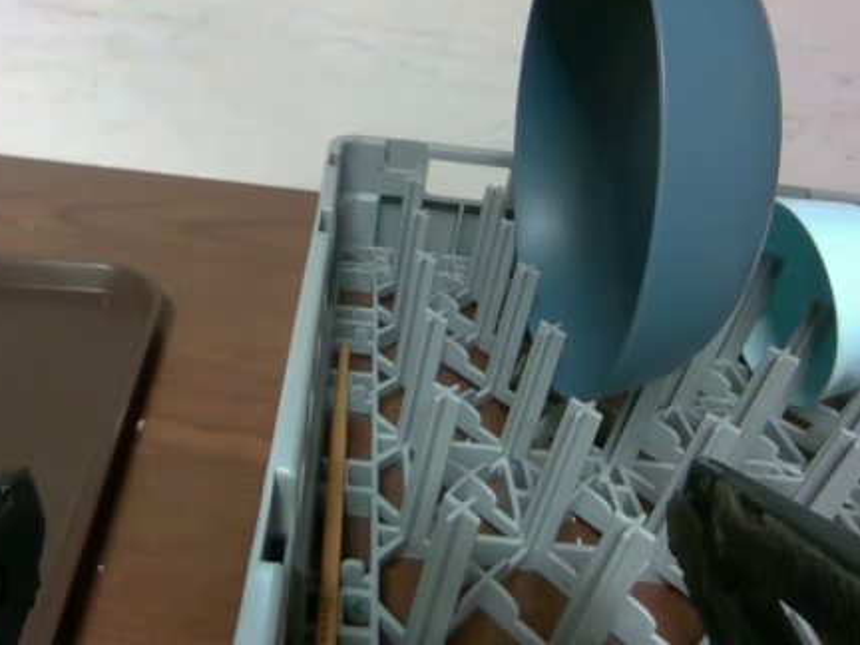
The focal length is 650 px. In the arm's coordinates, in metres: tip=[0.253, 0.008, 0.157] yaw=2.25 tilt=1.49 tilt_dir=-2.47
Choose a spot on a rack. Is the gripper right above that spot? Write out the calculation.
Rack: at (373, 158)
Spot straight below the gripper: below the image
Error right in the image ≈ 0.022 m
Error up in the image ≈ 0.385 m
Image right, in the arm's axes = (cos(yaw), sin(yaw)) = (cos(2.25), sin(2.25)) = (-0.628, 0.778)
Image up, in the arm's axes = (-sin(yaw), cos(yaw)) = (-0.778, -0.628)
Move = error right × image right + error up × image up = 0.022 × (-0.628, 0.778) + 0.385 × (-0.778, -0.628) = (-0.313, -0.225) m
Goal = tip + move = (0.253, 0.008) + (-0.313, -0.225) = (-0.060, -0.217) m
Length of the move = √((-0.313)² + (-0.225)²) = 0.385 m
Lined up (within 0.02 m)? 0.385 ≥ 0.02, so no
